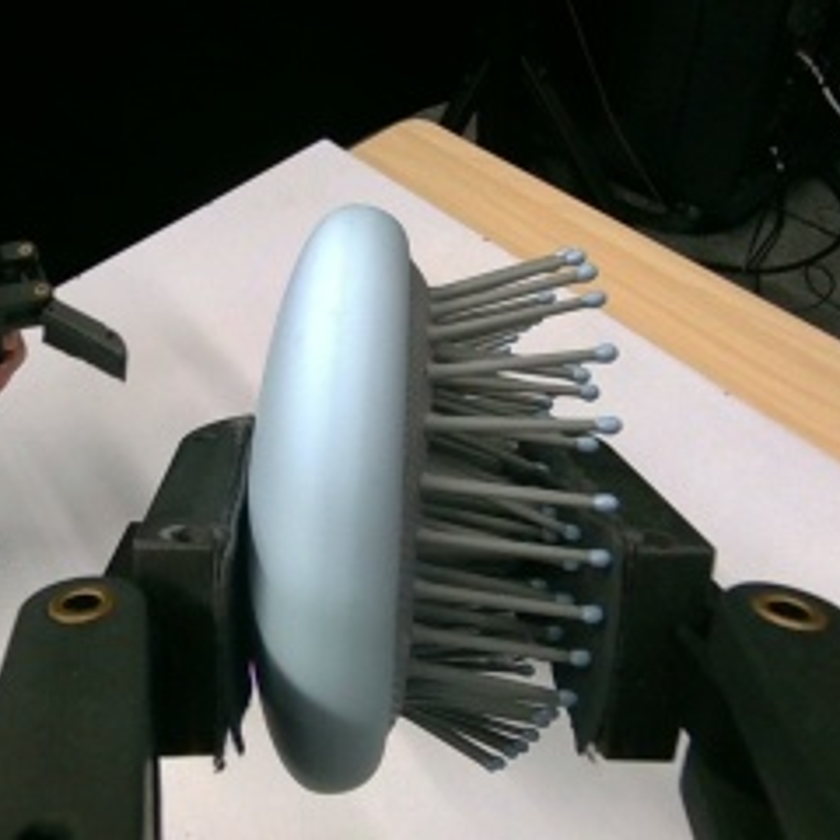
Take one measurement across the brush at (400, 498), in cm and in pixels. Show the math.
Actual span ≈ 3.9 cm
Edges: (250, 498), (614, 498)
Span in the image = 614 - 250 = 364 px
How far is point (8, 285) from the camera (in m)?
0.315
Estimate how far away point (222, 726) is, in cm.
7.7
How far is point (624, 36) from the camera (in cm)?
130.1
